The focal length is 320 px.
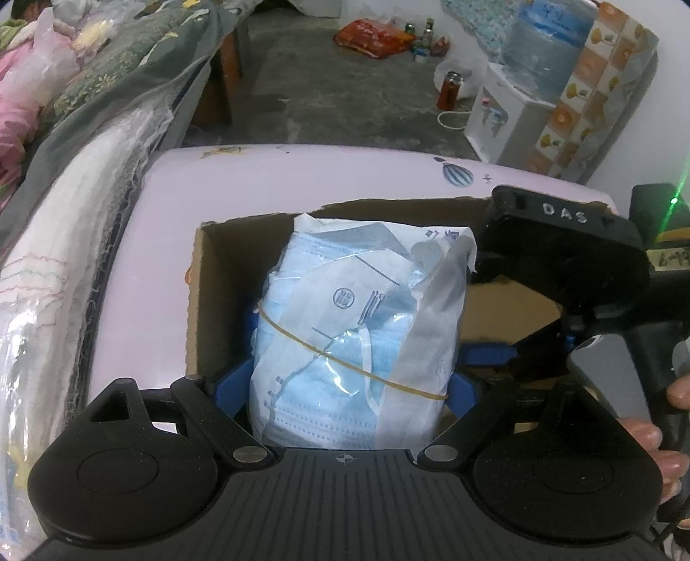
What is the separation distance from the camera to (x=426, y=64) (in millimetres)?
1492

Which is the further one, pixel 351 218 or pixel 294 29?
pixel 294 29

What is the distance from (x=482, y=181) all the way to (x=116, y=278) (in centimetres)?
42.3

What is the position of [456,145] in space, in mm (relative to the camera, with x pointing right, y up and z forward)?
(421, 537, 1117)

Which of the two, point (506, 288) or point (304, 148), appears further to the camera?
point (304, 148)

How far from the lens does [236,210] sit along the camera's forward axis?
310 millimetres

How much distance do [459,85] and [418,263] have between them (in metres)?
1.389

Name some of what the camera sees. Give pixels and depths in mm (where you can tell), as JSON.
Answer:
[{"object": "white water dispenser", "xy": [512, 116]}, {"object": "bed", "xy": [86, 143], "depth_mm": 272}, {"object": "pale pink table", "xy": [301, 181], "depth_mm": 333}, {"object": "white wall", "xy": [664, 121]}, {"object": "blue bottle", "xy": [551, 39]}, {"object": "bare grey concrete floor", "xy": [327, 90], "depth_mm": 1264}]

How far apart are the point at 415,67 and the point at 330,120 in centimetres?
77.3

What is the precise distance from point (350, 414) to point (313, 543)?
6.7cm

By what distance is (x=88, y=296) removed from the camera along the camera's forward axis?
242 millimetres

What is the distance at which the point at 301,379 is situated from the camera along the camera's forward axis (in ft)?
0.370

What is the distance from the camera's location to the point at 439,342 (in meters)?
0.114

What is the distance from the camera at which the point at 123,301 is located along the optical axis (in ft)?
0.846

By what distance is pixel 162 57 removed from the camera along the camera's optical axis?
1.245 ft

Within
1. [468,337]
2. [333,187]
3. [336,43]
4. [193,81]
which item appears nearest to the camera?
[468,337]

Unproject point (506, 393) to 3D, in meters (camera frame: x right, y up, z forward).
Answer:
(0.047, -0.032, 0.083)

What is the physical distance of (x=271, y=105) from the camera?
3.909ft
